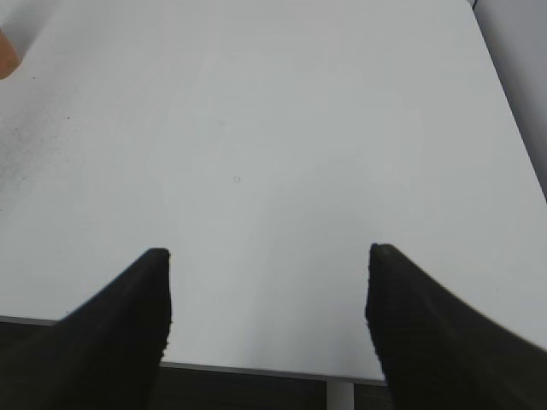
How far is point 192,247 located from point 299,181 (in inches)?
4.93

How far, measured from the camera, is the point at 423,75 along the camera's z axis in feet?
1.73

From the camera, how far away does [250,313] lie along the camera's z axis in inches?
13.58

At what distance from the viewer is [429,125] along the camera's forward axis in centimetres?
47.8

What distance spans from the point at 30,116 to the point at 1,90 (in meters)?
0.06

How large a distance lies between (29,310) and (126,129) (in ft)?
0.68

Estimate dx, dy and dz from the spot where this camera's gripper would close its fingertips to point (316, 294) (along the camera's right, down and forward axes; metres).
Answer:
(0.036, 0.063, 0.234)

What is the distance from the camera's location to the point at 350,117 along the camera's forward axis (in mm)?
482

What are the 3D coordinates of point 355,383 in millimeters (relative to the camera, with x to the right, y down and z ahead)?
(60, 147, 321)

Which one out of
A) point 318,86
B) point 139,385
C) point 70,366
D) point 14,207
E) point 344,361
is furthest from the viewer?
point 318,86

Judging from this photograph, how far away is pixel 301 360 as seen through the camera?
0.32 metres

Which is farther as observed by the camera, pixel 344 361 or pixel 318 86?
pixel 318 86

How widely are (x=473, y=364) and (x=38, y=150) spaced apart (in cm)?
47.8

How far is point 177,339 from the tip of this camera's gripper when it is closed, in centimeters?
24.2

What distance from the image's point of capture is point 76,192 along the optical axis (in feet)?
1.36

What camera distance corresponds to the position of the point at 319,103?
49.4cm

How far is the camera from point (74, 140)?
0.46m

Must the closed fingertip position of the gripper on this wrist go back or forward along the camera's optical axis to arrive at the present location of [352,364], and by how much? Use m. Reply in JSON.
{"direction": "forward", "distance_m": 0.202}

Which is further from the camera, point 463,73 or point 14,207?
point 463,73

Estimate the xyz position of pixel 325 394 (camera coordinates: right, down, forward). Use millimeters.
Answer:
(39, 163, 336)

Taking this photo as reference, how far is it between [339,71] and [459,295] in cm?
30.4

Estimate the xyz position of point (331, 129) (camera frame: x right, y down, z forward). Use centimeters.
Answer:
(6.2, -6.8, 46.9)

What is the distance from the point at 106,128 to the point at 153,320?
0.41 metres

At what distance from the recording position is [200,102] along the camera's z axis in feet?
1.61

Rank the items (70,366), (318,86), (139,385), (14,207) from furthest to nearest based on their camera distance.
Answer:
1. (318,86)
2. (14,207)
3. (139,385)
4. (70,366)

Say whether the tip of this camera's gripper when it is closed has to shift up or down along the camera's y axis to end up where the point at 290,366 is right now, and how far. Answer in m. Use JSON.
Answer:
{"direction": "down", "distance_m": 0.109}
